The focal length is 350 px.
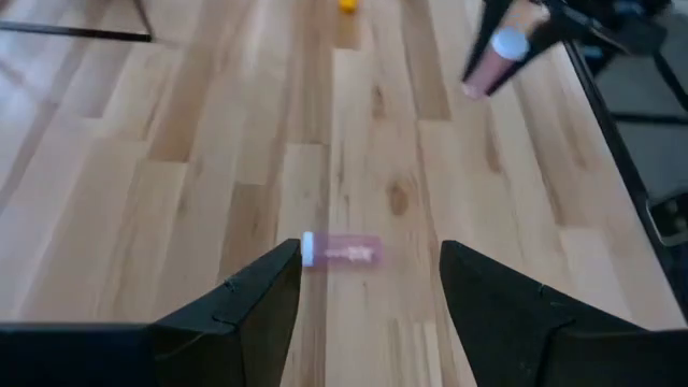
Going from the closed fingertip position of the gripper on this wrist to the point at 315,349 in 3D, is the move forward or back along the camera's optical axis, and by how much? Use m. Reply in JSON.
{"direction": "forward", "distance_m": 0.151}

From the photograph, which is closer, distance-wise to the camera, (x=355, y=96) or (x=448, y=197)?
(x=448, y=197)

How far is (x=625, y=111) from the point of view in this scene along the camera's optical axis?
0.422 meters

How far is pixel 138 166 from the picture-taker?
31.5 cm

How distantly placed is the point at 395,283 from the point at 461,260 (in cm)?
20.9

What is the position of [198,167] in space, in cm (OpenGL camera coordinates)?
(-13.7, 2.7, -32.2)

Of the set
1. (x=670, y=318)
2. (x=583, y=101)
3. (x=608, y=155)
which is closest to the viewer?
(x=670, y=318)

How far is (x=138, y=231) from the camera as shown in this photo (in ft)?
0.941

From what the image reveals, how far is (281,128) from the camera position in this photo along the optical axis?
13.91 inches

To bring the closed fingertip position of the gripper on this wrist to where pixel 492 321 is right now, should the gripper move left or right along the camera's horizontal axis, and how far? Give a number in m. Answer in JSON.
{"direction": "right", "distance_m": 0.023}

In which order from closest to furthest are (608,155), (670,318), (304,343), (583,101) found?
1. (304,343)
2. (670,318)
3. (608,155)
4. (583,101)

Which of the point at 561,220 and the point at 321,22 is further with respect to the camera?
the point at 321,22

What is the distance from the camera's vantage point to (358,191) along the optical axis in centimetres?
32.9

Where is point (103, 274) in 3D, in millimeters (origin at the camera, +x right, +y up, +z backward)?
(-188, -61, -268)

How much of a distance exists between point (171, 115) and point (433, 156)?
0.267 metres

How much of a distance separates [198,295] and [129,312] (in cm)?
4.9

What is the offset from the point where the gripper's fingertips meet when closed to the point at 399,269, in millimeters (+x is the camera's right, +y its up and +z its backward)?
(35, -43, -188)

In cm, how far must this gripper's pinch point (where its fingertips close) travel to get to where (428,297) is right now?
20.0

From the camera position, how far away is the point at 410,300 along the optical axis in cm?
28.7

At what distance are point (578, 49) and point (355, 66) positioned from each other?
32.0 centimetres

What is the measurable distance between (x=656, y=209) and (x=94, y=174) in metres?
0.540

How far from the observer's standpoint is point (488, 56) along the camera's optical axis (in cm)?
24.8

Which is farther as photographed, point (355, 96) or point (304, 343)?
point (355, 96)

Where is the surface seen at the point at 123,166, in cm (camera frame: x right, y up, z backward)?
(-20.2, 2.7, -31.3)

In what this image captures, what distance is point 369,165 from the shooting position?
344 millimetres

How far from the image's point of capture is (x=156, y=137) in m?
0.332

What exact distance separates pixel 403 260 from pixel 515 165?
0.555 ft
